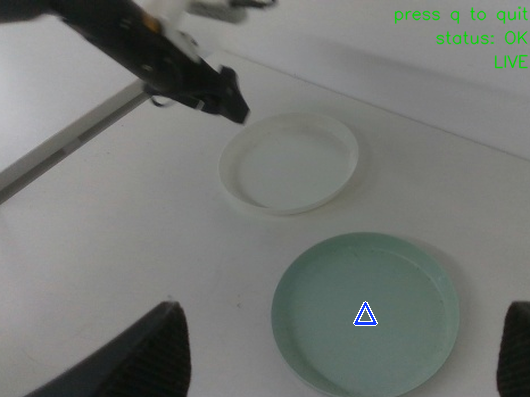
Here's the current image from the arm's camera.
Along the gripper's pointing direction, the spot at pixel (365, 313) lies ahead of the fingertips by 35.6 centimeters.
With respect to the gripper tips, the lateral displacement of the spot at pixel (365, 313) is 4.4 centimeters right.
